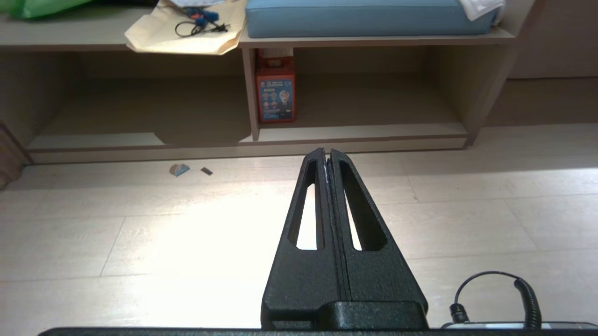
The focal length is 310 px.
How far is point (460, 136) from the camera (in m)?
1.129
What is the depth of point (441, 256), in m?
0.838
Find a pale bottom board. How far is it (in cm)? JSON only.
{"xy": [106, 155], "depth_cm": 106.0}
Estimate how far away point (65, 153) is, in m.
1.040
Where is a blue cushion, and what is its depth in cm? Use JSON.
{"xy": [279, 17], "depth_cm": 81.5}
